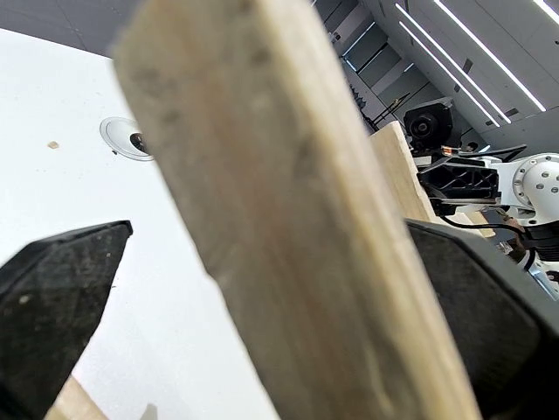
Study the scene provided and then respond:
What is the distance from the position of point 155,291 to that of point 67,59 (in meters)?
0.35

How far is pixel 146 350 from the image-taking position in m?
0.21

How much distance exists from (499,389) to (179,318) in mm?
241

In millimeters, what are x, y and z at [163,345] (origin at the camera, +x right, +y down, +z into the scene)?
(-94, 106, 224)

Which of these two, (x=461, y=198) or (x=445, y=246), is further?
(x=461, y=198)

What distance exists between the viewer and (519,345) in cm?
4.8

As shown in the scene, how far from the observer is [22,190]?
0.769 ft

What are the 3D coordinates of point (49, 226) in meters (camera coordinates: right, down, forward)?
(-0.198, 0.006, 0.232)

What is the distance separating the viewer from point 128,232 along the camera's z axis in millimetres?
93

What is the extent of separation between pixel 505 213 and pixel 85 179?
0.44 m

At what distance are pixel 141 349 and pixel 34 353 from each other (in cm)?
18.3

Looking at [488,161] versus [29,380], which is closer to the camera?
[29,380]

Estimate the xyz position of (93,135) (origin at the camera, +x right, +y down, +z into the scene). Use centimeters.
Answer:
(-21.6, -10.0, 31.7)

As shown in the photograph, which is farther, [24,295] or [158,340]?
[158,340]

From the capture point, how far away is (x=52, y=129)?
28.8 cm

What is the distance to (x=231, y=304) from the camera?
0.200 ft

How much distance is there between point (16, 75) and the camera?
0.29 metres

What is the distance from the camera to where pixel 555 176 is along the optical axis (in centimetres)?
25.3

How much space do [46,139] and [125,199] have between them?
3.88 inches

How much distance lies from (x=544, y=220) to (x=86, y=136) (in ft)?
1.65

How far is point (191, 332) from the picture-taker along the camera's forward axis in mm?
243
